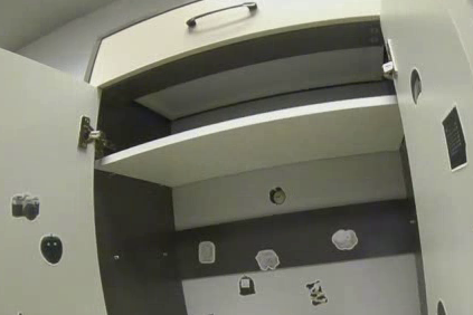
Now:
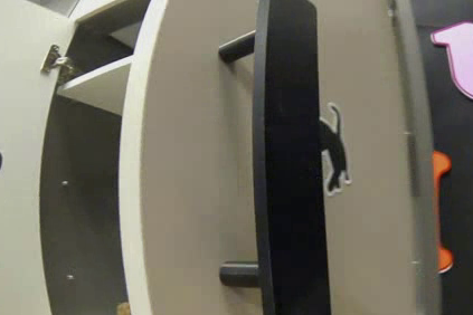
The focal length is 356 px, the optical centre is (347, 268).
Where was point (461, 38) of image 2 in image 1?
hidden
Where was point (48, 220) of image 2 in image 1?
[108, 293]
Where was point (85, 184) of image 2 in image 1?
[133, 253]
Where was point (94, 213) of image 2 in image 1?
[144, 279]
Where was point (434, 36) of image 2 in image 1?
hidden
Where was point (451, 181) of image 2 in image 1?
hidden
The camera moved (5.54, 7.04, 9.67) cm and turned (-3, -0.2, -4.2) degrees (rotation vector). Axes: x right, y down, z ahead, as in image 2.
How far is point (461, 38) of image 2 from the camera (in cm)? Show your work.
Same point in image 1: hidden, so can't triangulate
Estimated depth ≈ 64.7 cm
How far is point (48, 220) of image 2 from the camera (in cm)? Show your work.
Same point in image 1: (108, 293)
Lens distortion: too large to triangulate
Estimated depth ≈ 37.8 cm
